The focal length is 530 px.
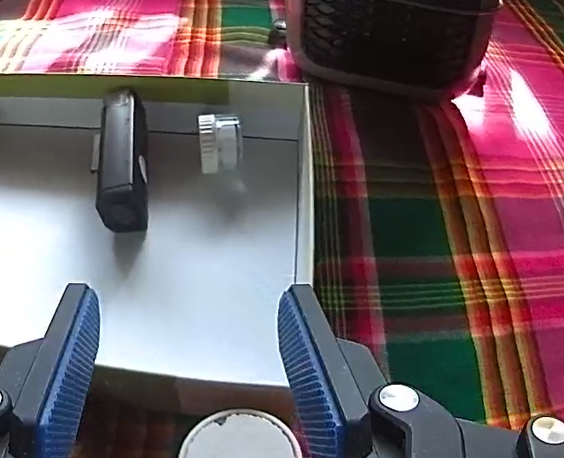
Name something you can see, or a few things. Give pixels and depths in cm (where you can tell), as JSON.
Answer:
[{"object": "black bar-shaped gadget", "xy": [122, 162], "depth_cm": 20.8}, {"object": "small clear jar", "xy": [219, 142]}]

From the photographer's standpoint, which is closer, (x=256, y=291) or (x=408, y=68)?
(x=256, y=291)

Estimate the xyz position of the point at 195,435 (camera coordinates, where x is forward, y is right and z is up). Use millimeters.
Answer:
(139, -22, -58)

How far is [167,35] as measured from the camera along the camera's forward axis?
1.079 feet

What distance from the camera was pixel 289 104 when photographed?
0.25m

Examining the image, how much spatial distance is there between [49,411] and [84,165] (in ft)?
0.61

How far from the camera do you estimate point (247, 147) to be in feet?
0.84

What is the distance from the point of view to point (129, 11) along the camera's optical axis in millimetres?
351

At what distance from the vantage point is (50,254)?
0.683 feet

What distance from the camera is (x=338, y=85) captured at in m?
0.30

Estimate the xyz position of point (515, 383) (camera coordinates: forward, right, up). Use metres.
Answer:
(0.188, 0.094, -0.062)

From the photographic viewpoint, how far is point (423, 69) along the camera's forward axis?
0.27 meters

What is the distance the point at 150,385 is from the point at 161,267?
0.07m

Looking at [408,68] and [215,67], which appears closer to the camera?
[408,68]

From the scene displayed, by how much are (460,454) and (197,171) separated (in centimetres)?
19.5

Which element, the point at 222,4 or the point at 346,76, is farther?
the point at 222,4

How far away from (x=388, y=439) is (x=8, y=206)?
207 mm

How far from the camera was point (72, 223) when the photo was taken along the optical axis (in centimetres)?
21.9
